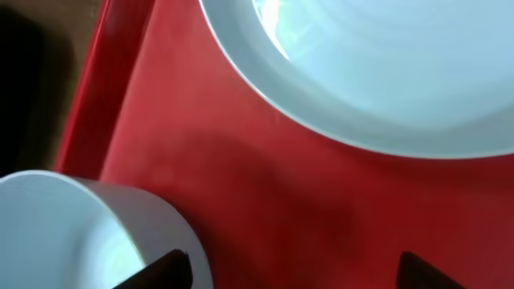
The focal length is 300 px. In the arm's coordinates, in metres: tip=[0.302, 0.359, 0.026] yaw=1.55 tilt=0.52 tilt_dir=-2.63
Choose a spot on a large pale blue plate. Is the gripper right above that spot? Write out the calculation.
Large pale blue plate: pixel (413, 56)
Spot straight below the gripper: (313, 238)
Error right in the image: about 0.040 m
Error up in the image: about 0.074 m
Image right, in the arm's axes = (cos(yaw), sin(yaw)) = (cos(1.55), sin(1.55)) = (0.021, 1.000)
Image up, in the arm's axes = (-sin(yaw), cos(yaw)) = (-1.000, 0.021)
Move = error right * image right + error up * image up = 0.040 * (0.021, 1.000) + 0.074 * (-1.000, 0.021) = (-0.073, 0.042) m
Goal = tip + move = (0.302, 0.359) + (-0.073, 0.042) = (0.229, 0.401) m
Length of the move = sqrt((-0.073)^2 + 0.042^2) = 0.084 m
Lined up (within 0.02 m)? 0.084 >= 0.02, so no
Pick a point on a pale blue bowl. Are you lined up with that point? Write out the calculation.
Pale blue bowl: pixel (55, 239)
Spot straight below the gripper: (313, 238)
Error right in the image: about -0.127 m
Error up in the image: about -0.008 m
Image right, in the arm's axes = (cos(yaw), sin(yaw)) = (cos(1.55), sin(1.55)) = (0.021, 1.000)
Image up, in the arm's axes = (-sin(yaw), cos(yaw)) = (-1.000, 0.021)
Move = error right * image right + error up * image up = -0.127 * (0.021, 1.000) + (-0.008) * (-1.000, 0.021) = (0.005, -0.127) m
Goal = tip + move = (0.302, 0.359) + (0.005, -0.127) = (0.307, 0.232) m
Length of the move = sqrt(0.005^2 + (-0.127)^2) = 0.127 m
Lined up (within 0.02 m)? 0.127 >= 0.02, so no
